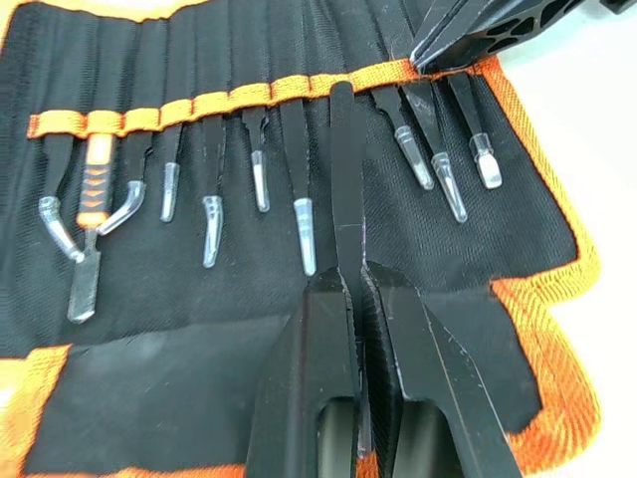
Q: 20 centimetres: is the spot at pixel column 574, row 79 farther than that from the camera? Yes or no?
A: No.
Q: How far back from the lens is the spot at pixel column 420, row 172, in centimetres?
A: It's about 13.1 centimetres away.
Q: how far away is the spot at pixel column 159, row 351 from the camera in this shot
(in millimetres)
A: I'd estimate 115 millimetres.
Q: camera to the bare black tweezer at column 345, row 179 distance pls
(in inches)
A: Close to 4.7 inches.
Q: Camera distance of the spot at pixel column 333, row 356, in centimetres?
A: Somewhere near 6.3 centimetres.
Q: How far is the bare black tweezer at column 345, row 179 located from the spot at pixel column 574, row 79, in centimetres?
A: Somewhere around 10.6 centimetres.
